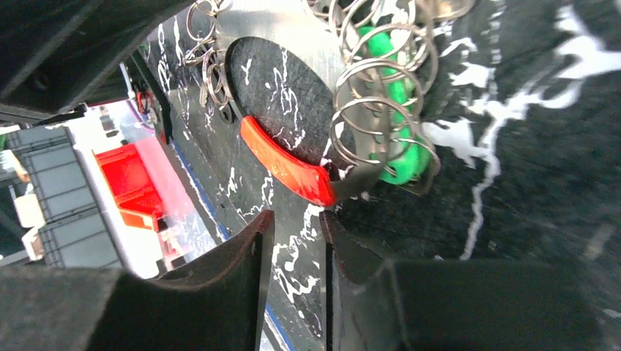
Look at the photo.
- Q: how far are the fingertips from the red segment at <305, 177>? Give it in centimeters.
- 2.1 cm
